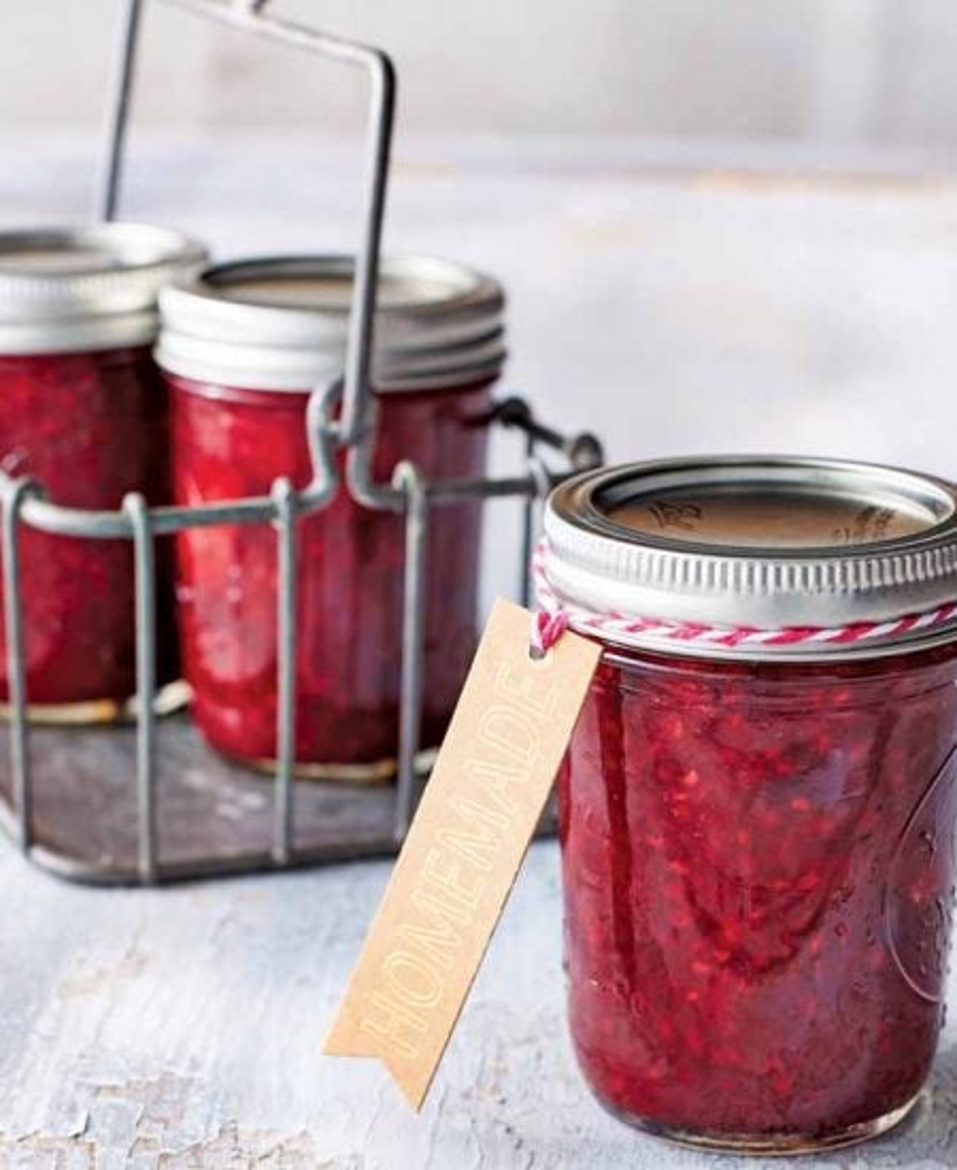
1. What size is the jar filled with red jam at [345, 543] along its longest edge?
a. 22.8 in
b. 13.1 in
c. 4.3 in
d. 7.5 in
c.
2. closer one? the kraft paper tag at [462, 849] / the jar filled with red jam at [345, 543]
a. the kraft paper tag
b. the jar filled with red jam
a.
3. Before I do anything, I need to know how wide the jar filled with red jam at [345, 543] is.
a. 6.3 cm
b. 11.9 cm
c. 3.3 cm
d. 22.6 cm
a.
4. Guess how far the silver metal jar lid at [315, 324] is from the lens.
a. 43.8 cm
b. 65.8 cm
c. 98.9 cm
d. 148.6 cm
b.
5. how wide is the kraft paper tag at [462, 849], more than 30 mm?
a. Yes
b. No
b.
